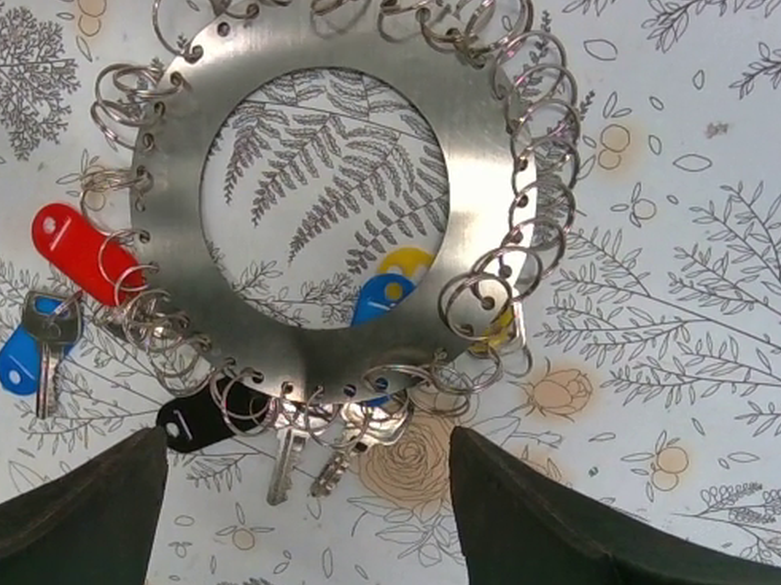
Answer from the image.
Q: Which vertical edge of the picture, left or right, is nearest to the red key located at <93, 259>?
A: Left
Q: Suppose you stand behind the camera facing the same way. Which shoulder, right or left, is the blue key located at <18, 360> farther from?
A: Right
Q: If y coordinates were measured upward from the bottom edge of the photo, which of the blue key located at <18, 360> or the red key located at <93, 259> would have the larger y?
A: The red key
